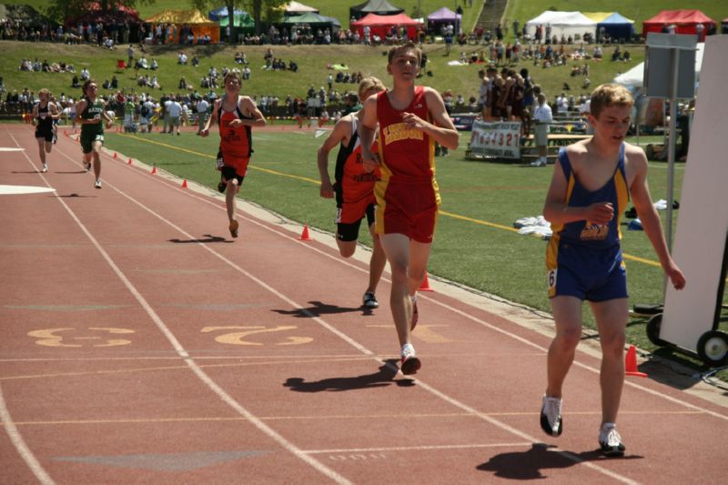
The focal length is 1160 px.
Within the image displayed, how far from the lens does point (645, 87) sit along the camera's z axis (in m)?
10.1

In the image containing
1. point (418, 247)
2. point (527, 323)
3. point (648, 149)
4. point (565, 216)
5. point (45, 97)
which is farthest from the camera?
point (648, 149)

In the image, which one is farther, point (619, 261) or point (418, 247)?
point (418, 247)

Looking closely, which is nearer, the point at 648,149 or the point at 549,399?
the point at 549,399

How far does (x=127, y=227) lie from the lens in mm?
17531

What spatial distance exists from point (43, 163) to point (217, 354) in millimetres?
21672

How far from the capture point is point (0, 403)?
714cm

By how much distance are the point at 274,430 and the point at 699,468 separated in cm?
235

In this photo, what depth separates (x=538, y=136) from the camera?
32.1m

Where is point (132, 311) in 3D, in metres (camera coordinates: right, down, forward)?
(-2.11, 0.63, 10.60)

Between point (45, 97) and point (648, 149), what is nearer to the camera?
point (45, 97)

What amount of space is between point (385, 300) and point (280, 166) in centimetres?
2096

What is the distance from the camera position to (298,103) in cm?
6706

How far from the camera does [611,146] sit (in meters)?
6.16

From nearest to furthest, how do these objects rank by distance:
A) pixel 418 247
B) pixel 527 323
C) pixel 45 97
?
pixel 418 247 → pixel 527 323 → pixel 45 97

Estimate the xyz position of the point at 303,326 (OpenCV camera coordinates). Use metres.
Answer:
(-0.52, 0.72, 10.05)

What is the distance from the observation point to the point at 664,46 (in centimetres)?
1001

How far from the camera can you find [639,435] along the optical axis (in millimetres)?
6793

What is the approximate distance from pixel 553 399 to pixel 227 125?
10234mm

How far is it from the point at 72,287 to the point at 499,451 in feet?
22.1

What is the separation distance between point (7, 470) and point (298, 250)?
31.2ft

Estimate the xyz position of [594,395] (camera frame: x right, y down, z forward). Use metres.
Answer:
(1.55, 1.03, 7.79)

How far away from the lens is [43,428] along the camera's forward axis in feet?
21.7
